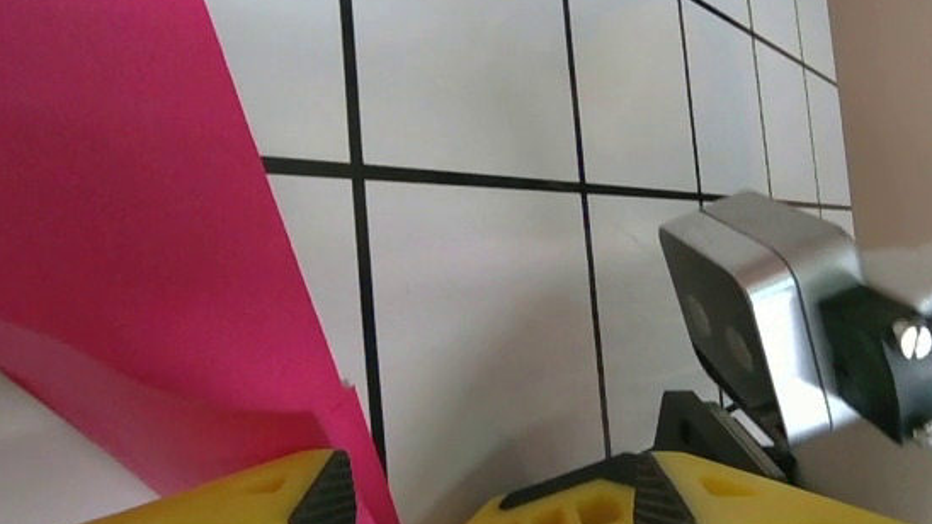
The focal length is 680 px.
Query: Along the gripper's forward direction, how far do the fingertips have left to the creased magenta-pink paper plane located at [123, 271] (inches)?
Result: 1.2 inches
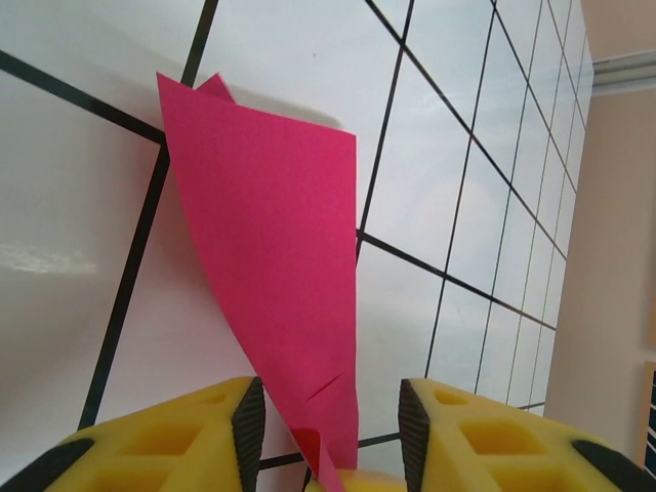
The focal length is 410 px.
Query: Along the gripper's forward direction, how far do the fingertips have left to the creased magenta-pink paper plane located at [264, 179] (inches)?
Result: 2.4 inches
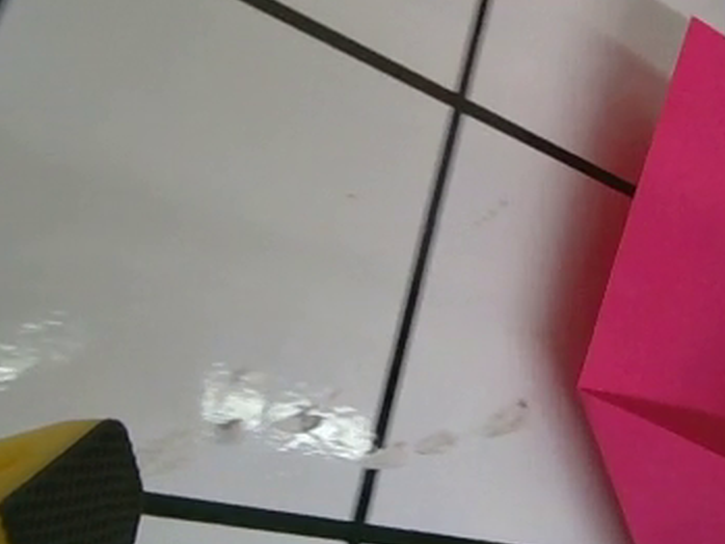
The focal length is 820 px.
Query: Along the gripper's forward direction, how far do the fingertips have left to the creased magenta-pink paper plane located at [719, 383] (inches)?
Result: 3.7 inches
